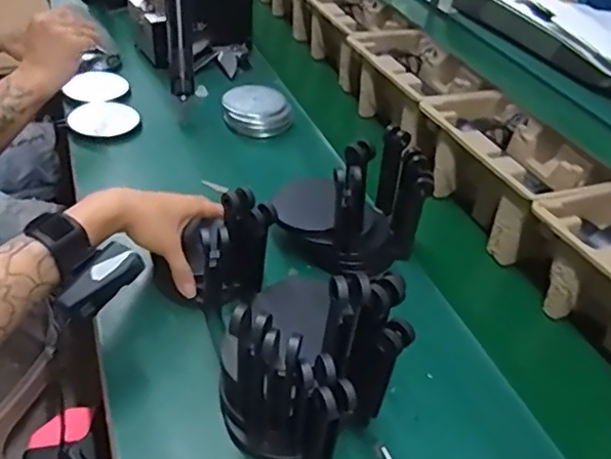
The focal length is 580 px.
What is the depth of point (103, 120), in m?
0.83
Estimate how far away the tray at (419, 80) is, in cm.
89.5
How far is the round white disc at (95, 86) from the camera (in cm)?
90.7
